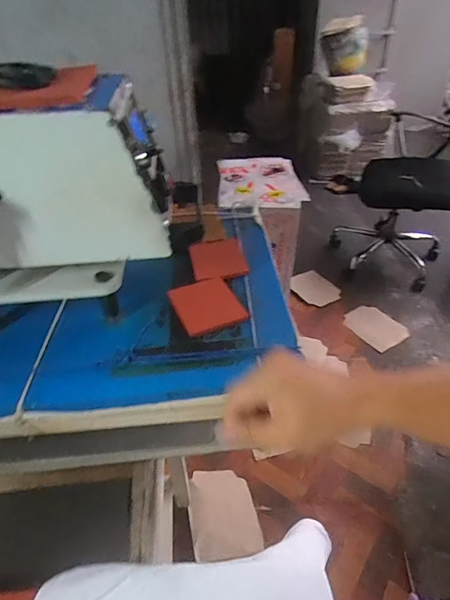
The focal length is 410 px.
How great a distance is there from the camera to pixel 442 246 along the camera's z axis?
8.519ft

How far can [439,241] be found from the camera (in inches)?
101.33

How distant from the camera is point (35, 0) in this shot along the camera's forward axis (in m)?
1.282

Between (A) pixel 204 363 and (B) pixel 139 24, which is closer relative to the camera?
(A) pixel 204 363

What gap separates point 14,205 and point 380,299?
6.926 ft

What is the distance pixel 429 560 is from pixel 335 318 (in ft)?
3.637

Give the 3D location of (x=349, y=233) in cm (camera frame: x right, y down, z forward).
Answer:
(78.3, -42.2, 260.4)

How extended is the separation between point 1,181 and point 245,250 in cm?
34.1

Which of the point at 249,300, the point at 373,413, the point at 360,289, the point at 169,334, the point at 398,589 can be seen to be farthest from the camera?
the point at 360,289

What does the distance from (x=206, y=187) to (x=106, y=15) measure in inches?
29.64

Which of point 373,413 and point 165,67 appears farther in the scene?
point 165,67

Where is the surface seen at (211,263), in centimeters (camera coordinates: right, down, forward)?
(-1.9, -5.3, 60.7)

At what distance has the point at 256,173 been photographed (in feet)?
6.195

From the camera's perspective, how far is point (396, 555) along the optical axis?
1269 millimetres

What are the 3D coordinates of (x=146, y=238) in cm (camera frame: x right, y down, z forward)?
(-8.6, -6.8, 45.4)

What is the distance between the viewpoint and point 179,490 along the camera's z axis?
4.103 feet

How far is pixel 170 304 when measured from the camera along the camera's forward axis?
543 mm

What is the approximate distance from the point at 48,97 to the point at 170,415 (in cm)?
33.9

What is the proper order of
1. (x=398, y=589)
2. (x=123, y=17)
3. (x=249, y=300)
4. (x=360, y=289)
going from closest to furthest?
(x=249, y=300), (x=398, y=589), (x=123, y=17), (x=360, y=289)

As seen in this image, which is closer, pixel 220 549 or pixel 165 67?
pixel 220 549

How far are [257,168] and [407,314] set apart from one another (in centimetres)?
108.1

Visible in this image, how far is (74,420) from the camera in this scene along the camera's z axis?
45.0 centimetres

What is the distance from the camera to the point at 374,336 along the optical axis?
2005 millimetres
